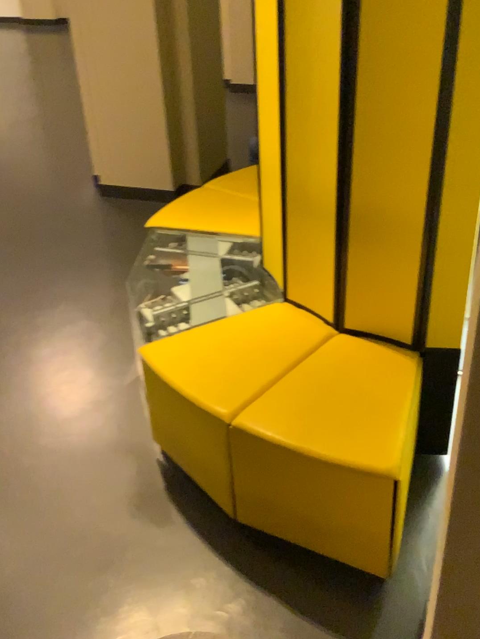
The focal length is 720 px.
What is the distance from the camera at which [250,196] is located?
11.1ft

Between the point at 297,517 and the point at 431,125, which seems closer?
the point at 431,125

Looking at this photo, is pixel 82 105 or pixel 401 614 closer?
pixel 401 614

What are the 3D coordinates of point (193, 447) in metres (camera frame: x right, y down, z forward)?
(-0.15, 0.41, 2.34)

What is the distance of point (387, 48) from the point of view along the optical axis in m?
1.92

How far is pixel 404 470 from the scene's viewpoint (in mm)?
2007

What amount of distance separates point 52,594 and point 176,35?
11.0ft

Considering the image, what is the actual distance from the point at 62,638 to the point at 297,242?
1.43 m

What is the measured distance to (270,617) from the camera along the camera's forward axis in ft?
6.96

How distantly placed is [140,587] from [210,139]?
3395 millimetres

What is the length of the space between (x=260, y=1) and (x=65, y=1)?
2.39 meters

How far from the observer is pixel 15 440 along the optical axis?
111 inches

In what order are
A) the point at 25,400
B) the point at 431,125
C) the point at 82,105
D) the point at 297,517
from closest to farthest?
the point at 431,125 → the point at 297,517 → the point at 25,400 → the point at 82,105

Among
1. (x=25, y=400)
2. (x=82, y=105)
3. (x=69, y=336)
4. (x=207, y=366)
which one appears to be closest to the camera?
(x=207, y=366)

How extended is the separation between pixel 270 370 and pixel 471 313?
138cm

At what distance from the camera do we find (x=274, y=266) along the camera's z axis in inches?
107

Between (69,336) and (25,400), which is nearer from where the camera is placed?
(25,400)

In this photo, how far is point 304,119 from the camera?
87.2 inches

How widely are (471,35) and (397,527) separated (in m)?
1.53

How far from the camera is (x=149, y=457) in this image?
8.90 ft

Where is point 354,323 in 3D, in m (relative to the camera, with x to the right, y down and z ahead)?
(0.39, 0.01, 2.45)

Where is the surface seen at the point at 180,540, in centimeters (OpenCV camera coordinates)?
(-19, 72, 237)

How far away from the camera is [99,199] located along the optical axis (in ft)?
16.0
